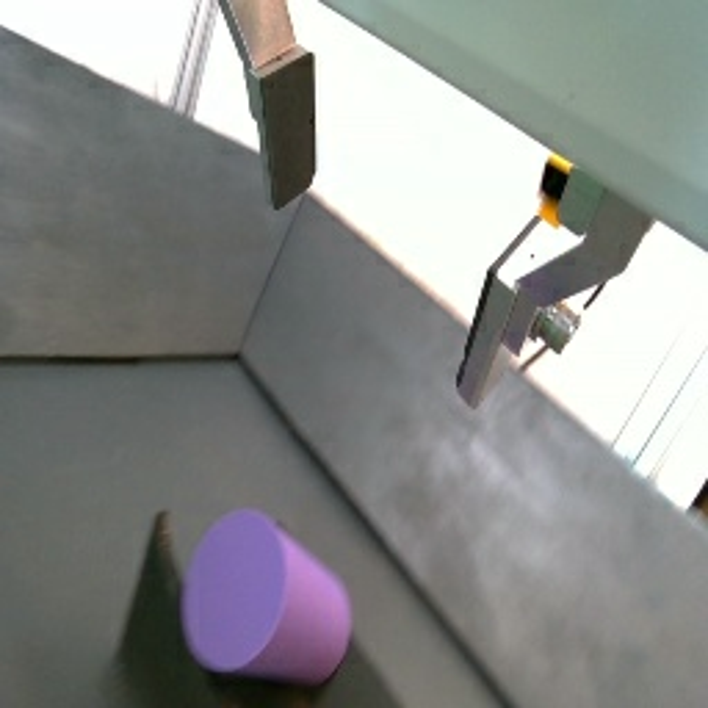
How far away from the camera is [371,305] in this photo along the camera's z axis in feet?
1.700

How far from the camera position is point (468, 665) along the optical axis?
0.347m

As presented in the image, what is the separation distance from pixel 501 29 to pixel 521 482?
0.388 meters

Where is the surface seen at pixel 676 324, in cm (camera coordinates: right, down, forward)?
(35.5, -2.6, 46.0)

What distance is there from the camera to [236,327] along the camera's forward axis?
509 millimetres

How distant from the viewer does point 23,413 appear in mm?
310

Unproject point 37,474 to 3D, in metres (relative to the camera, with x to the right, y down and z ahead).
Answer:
(-0.202, 0.058, 0.281)

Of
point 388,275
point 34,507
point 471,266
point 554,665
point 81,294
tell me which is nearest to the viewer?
point 34,507

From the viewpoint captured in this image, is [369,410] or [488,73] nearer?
[488,73]

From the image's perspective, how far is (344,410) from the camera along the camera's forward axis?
45.6 cm

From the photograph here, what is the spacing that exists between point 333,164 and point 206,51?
1.400 feet

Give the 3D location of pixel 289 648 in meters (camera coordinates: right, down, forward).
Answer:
(-0.025, 0.097, 0.191)

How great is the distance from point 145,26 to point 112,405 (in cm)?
79.0

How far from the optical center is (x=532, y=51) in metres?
0.061

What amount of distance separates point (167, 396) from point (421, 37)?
14.97 inches

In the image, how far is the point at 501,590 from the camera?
14.31 inches

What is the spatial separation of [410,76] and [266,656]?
63.1 cm

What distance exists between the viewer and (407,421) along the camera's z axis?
0.443 metres

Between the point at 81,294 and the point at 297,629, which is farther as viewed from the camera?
the point at 81,294

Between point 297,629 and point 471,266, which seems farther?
point 471,266

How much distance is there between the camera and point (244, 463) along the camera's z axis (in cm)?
39.0

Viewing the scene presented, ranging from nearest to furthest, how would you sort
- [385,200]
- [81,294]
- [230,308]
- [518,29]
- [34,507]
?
[518,29] < [34,507] < [81,294] < [230,308] < [385,200]

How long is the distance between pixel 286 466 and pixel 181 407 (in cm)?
10.6
